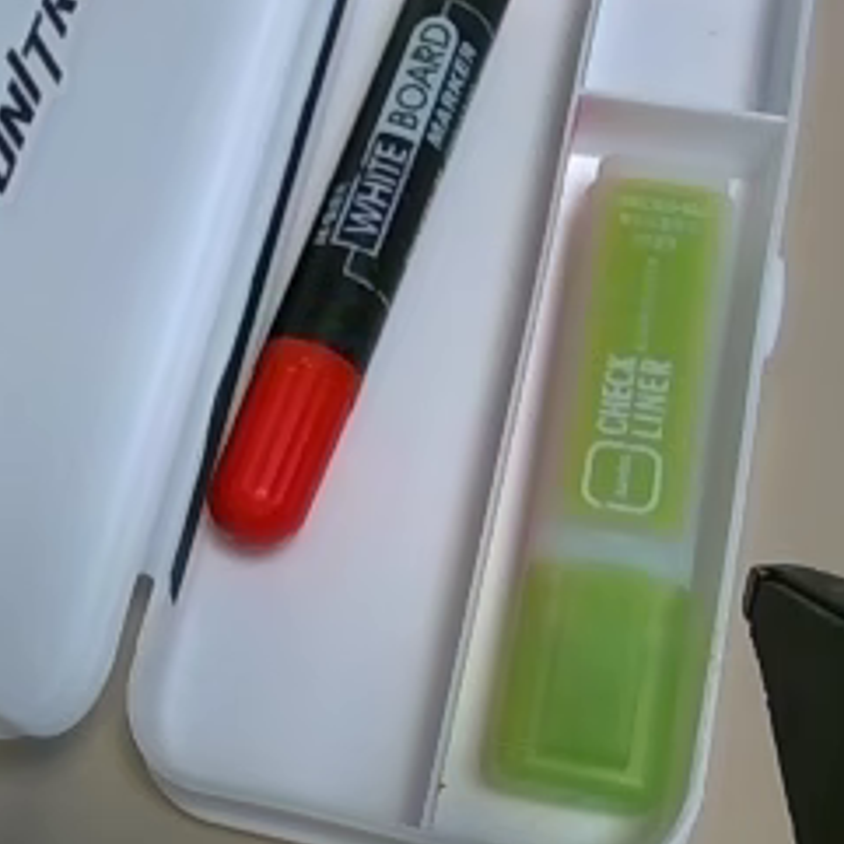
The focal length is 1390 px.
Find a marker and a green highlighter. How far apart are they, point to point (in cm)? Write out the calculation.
Marker: at (344, 281), depth ~ 22.8 cm
Green highlighter: at (593, 712), depth ~ 20.4 cm
Offset across the image ~ 7.7 cm
Depth offset = 22.8 - 20.4 = 2.4 cm
Straight-line distance = sqrt(offset across the image**2 + depth offset**2) = sqrt(7.7**2 + 2.4**2) = 8.1 cm
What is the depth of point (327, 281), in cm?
22.9
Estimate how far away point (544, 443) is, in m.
0.23
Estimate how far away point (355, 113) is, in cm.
25.4
